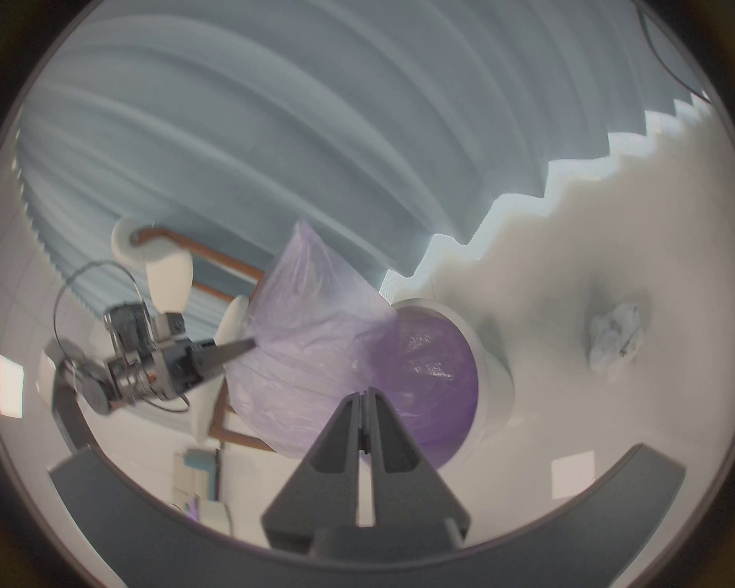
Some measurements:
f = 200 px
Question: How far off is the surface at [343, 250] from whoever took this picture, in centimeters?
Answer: Roughly 59.8 cm.

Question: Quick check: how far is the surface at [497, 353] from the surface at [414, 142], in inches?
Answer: Roughly 17.0 in.

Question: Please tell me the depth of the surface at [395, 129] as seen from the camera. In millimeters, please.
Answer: Roughly 278 mm.

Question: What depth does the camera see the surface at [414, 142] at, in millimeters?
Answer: Roughly 302 mm.

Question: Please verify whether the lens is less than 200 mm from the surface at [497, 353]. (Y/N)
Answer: N.

